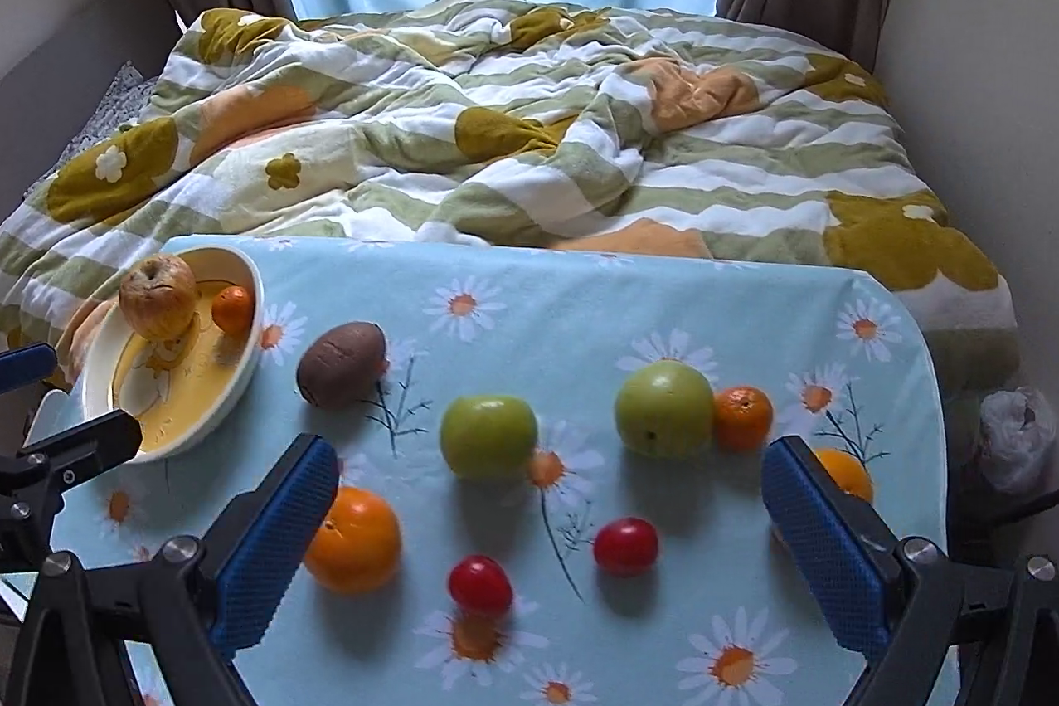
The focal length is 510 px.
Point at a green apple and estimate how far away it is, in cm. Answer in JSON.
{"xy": [666, 403], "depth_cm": 24.5}
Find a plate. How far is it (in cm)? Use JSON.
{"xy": [177, 388], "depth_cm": 31.0}
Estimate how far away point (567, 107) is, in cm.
80.3
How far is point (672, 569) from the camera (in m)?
0.23
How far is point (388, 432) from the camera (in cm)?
29.3
